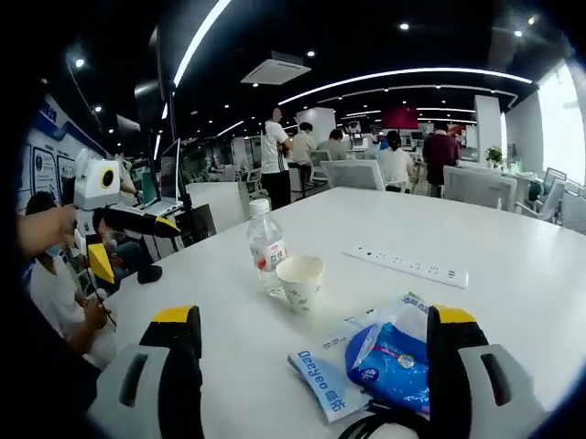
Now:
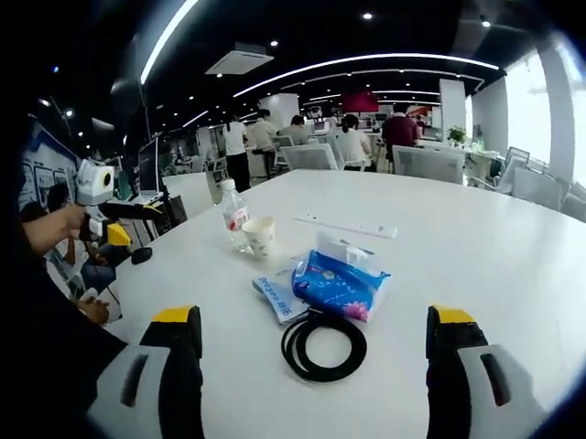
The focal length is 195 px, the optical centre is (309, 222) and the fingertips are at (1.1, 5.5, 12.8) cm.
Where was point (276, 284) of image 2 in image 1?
[324, 362]
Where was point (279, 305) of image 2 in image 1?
[328, 397]
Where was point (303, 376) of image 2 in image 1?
out of view
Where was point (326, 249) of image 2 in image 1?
[405, 323]
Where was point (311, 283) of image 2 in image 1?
[382, 374]
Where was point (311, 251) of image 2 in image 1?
[385, 323]
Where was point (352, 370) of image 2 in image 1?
out of view
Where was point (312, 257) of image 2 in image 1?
[384, 333]
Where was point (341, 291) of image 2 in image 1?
[422, 384]
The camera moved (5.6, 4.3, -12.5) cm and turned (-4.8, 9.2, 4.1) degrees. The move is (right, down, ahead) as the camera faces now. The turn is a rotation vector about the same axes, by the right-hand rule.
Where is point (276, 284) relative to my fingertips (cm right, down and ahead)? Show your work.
Match in image 1: (324, 362)
Lens distortion: too large to triangulate
Depth by eye: about 33.1 cm
Right of the camera: about -5.7 cm
Down from the camera: about 11.1 cm
From the fingertips = (right, down, depth) - fingertips = (-5.7, 11.1, 33.1) - (1.1, 5.5, 12.8) = (-6.8, 5.6, 20.3) cm
Would closing now pinch that exact spot? no
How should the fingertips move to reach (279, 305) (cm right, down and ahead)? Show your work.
Match in image 1: (328, 397)
Lens distortion: too large to triangulate
Depth by eye: about 29.0 cm
Right of the camera: about -4.7 cm
Down from the camera: about 13.4 cm
From the fingertips = (right, down, depth) - fingertips = (-4.7, 13.4, 29.0) - (1.1, 5.5, 12.8) = (-5.8, 7.9, 16.2) cm
Would closing now pinch that exact spot? no
